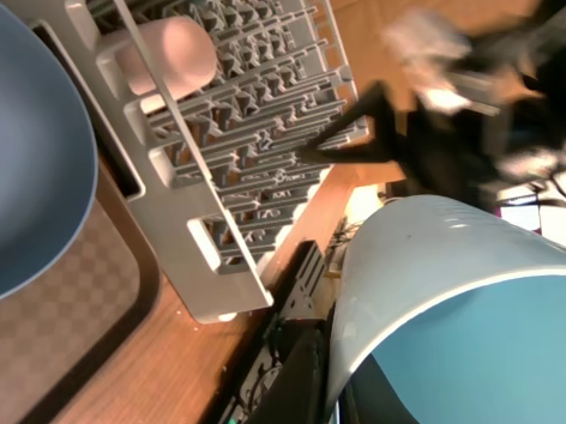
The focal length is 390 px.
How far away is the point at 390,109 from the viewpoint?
26.3cm

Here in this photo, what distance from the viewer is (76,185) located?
301mm

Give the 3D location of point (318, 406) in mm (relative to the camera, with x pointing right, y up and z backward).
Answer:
(6, -31, -61)

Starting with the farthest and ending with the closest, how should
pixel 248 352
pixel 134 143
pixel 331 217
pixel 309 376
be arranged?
1. pixel 331 217
2. pixel 248 352
3. pixel 134 143
4. pixel 309 376

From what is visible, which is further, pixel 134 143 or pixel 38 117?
pixel 134 143

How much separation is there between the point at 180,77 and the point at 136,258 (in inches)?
6.65

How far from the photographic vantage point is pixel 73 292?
32.6 cm

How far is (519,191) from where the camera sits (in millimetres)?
225

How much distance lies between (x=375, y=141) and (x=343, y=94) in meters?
0.461

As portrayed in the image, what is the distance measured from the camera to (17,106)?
0.304 metres

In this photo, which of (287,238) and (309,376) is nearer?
(309,376)

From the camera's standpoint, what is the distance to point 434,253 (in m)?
0.083

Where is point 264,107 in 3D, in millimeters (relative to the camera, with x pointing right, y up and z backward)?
(-25, 153, -576)

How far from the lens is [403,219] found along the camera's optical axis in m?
0.119

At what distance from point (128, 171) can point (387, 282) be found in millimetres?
312

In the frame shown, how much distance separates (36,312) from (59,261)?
0.129 ft

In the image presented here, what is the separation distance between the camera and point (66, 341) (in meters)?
0.316

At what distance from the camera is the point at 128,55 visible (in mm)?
307

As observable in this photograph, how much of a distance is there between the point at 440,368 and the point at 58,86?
0.307 metres

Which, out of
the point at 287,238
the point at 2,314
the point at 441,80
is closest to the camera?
the point at 441,80

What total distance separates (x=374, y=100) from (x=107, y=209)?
0.248 metres

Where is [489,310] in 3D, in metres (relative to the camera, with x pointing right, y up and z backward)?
(0.075, -0.036, -0.133)

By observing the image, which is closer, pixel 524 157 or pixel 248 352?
pixel 524 157
